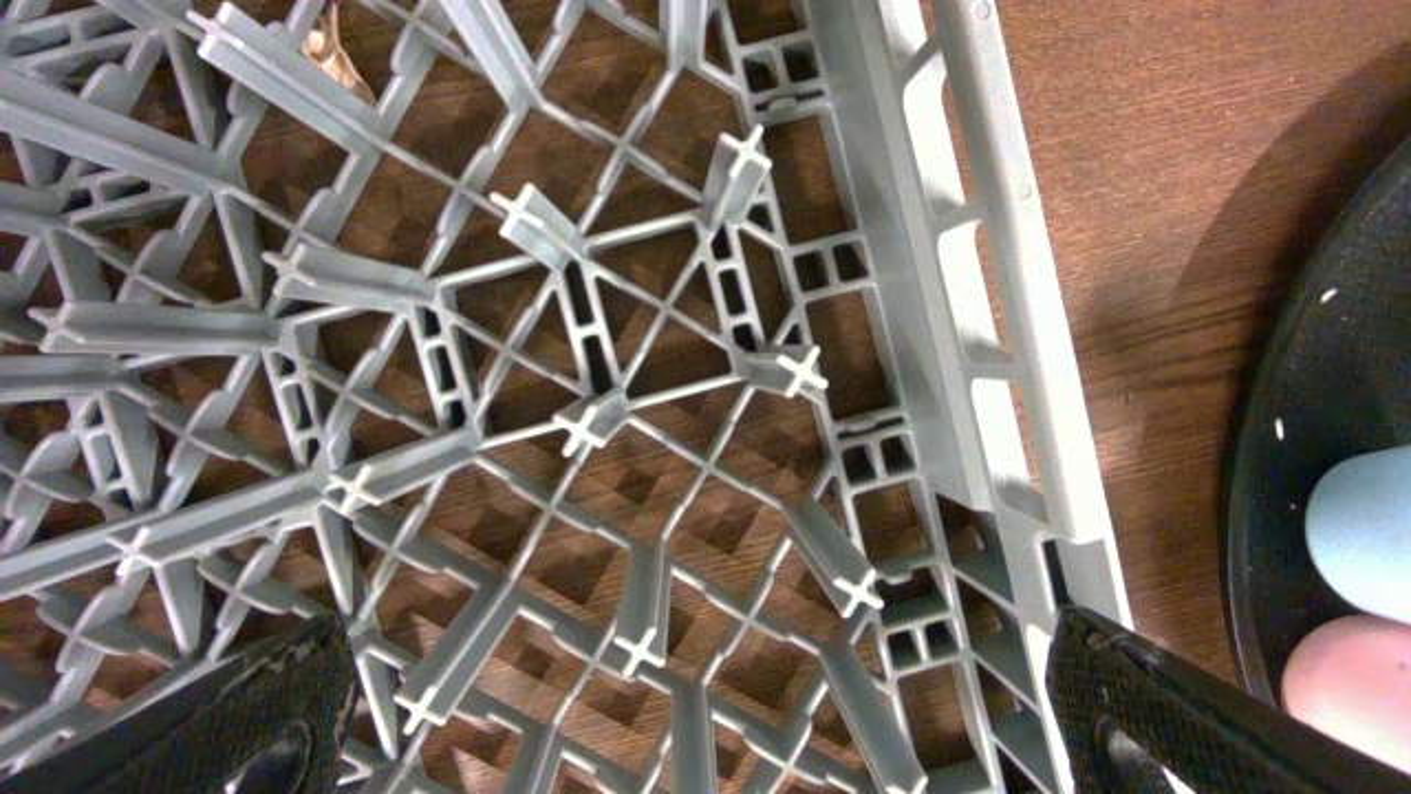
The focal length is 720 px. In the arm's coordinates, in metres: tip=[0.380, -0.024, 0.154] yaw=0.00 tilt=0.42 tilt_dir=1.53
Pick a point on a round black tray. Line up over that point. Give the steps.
Round black tray: at (1330, 395)
Spot straight below the gripper: (697, 481)
Error right in the image ≈ 0.235 m
Error up in the image ≈ 0.031 m
Image right, in the arm's axes = (cos(yaw), sin(yaw)) = (cos(0.00), sin(0.00)) = (1.000, 0.000)
Image up, in the arm's axes = (-sin(yaw), cos(yaw)) = (0.000, 1.000)
Move = error right × image right + error up × image up = 0.235 × (1.000, 0.000) + 0.031 × (0.000, 1.000) = (0.235, 0.031) m
Goal = tip + move = (0.380, -0.024) + (0.235, 0.031) = (0.615, 0.007) m
Length of the move = √(0.235² + 0.031²) = 0.237 m
Lined up already (within 0.02 m)? 0.237 ≥ 0.02, so no
